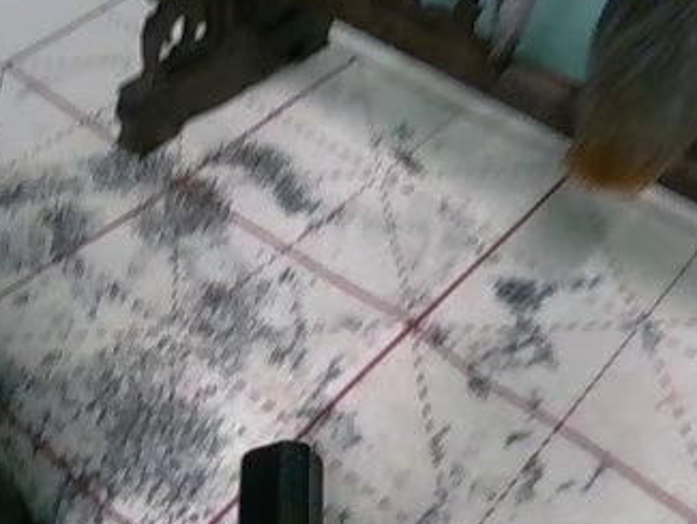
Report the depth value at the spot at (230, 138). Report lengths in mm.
313 mm
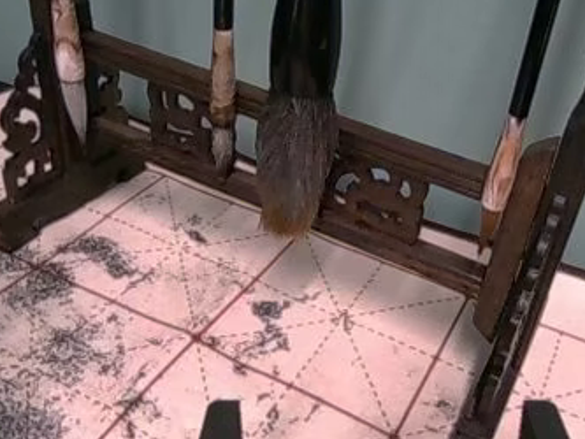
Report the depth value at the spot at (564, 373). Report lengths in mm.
318 mm
